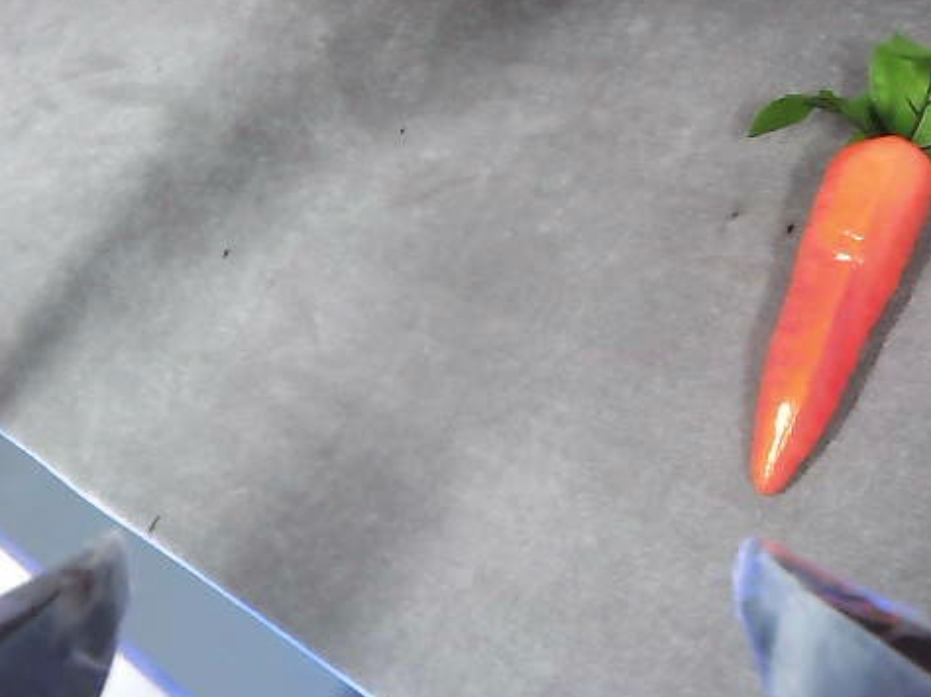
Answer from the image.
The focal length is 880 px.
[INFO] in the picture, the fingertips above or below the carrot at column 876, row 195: Below.
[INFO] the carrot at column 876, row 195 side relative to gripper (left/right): Right.
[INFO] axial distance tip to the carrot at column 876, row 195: 0.21 metres.
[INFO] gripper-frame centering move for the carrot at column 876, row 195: Right: 0.16 metres, up: 0.02 metres.
